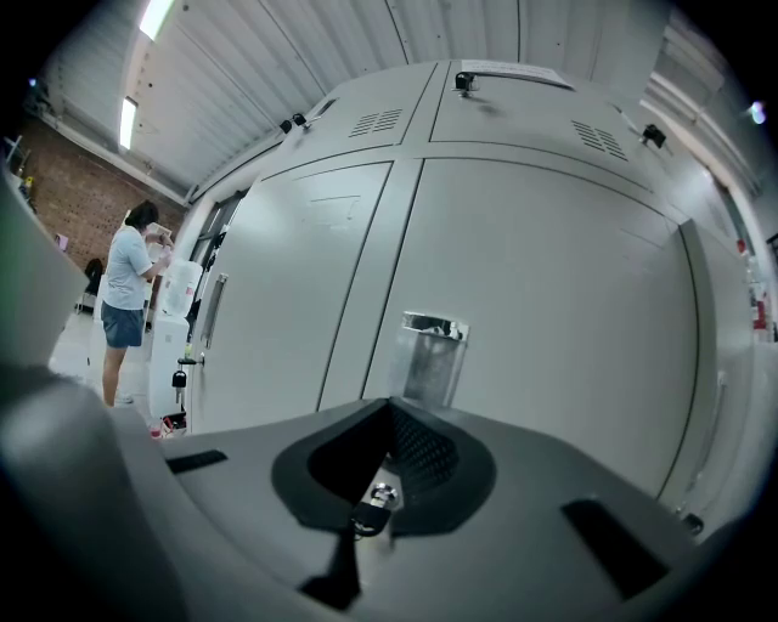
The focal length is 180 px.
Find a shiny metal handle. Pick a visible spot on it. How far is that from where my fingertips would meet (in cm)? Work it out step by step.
Where the fingertips would meet: pixel (377, 394), depth ≈ 10.7 cm
Shiny metal handle: pixel (428, 357), depth ≈ 10.6 cm
Ahead = object depth − fingertip depth = 10.6 − 10.7 = -0.1 cm
Right of the fingertips ≈ 3.1 cm
Down from the fingertips ≈ -2.4 cm
Total distance = √(ahead² + right² + down²) = √((-0.1)² + 3.1² + (-2.4)²) = 3.9 cm
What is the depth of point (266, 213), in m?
0.203
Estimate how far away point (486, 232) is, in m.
0.111
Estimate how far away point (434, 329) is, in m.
0.108
